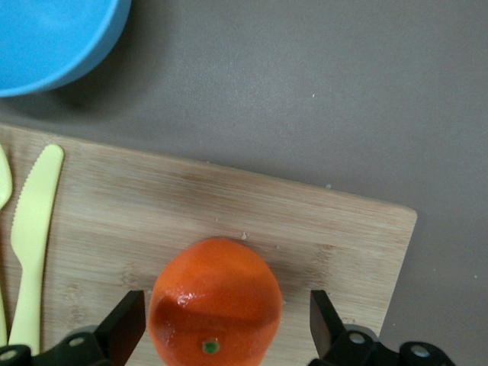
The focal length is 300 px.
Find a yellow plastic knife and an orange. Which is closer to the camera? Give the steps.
Yellow plastic knife: pixel (36, 200), depth ≈ 18.0 cm
Orange: pixel (216, 304), depth ≈ 14.2 cm
Depths: 14.2 < 18.0
Closer: orange
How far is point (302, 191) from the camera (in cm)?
19.1
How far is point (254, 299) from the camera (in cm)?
14.7
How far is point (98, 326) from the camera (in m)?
0.116
